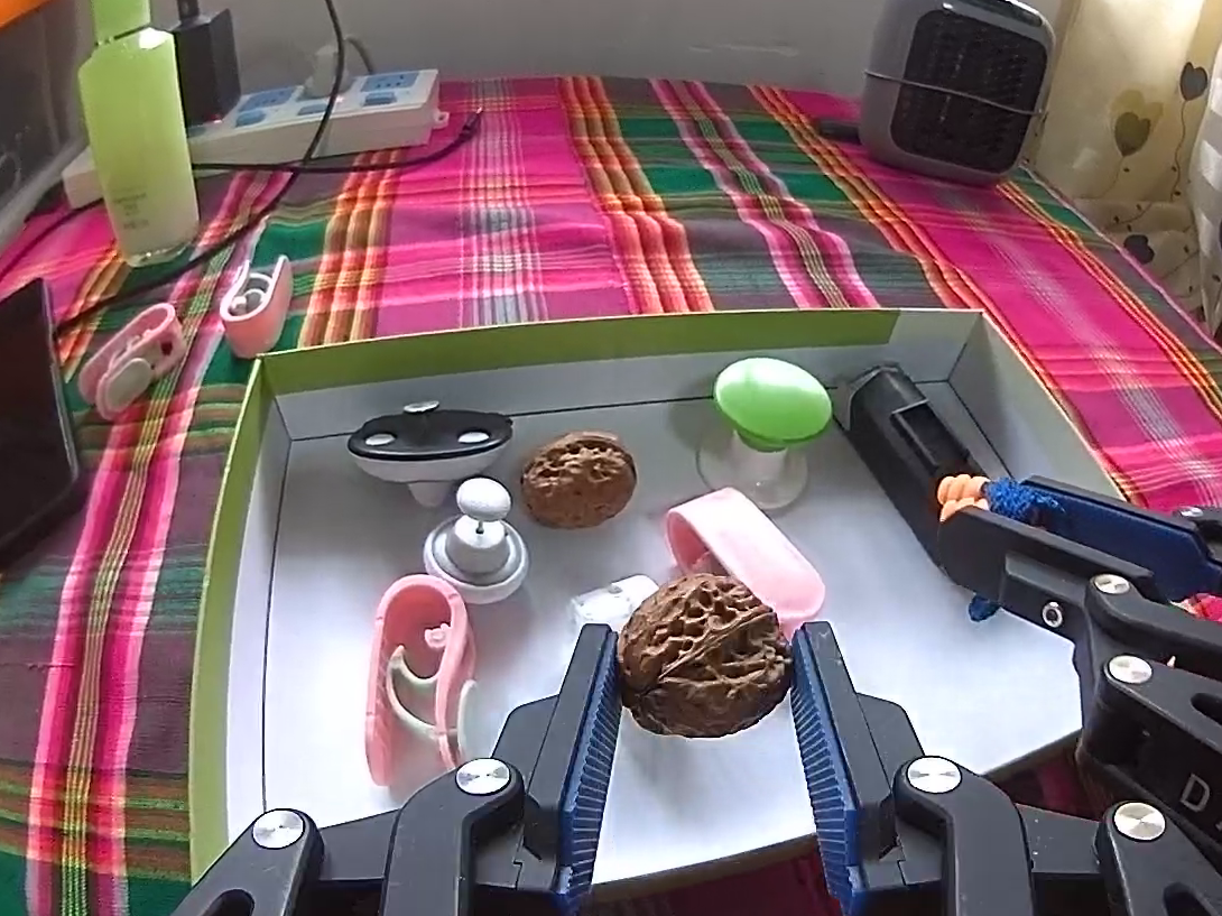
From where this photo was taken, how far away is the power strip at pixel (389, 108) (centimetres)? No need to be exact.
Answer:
It's about 31 cm away.
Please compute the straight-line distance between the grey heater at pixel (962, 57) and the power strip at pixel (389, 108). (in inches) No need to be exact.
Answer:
Roughly 13 in.
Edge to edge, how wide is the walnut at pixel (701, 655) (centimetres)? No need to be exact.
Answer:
I'd say 3 cm.
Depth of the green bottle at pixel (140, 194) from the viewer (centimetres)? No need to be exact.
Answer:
Approximately 21 cm.
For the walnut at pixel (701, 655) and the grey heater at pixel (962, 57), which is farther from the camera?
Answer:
The grey heater is the farther one.
